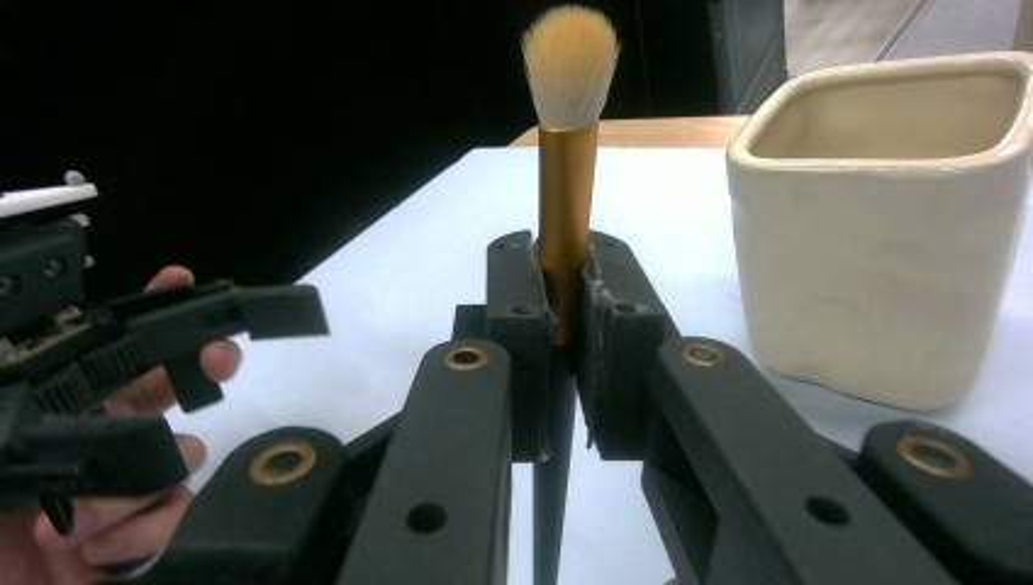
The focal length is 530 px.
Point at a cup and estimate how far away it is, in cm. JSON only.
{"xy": [829, 198], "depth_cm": 16.5}
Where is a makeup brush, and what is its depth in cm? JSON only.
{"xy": [571, 47], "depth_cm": 8.3}
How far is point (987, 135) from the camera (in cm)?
18.9
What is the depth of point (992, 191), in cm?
14.3
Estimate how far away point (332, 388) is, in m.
0.347
